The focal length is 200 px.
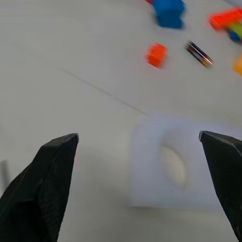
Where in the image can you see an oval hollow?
(163, 167)

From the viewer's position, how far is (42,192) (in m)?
0.06

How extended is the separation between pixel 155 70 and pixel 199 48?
0.14 metres

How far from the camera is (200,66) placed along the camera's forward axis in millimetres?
371

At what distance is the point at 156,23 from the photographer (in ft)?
1.29

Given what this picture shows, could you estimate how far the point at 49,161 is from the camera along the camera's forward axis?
66 mm

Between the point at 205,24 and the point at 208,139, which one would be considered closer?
the point at 208,139

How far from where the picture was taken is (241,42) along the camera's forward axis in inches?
18.01

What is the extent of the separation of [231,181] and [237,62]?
15.60 inches

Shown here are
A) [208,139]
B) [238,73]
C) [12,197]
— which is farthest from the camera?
[238,73]

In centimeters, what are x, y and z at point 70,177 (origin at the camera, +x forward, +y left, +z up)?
(8.8, 2.2, -2.5)

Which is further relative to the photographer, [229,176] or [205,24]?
[205,24]

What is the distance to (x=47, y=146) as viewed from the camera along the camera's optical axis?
76mm

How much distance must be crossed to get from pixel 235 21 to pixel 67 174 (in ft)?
1.71

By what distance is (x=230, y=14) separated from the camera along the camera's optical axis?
0.45 meters

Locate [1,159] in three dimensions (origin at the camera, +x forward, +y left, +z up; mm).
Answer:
(187, 114, -37)

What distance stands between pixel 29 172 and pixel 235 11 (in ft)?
1.85

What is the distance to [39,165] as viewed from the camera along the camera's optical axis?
65 millimetres
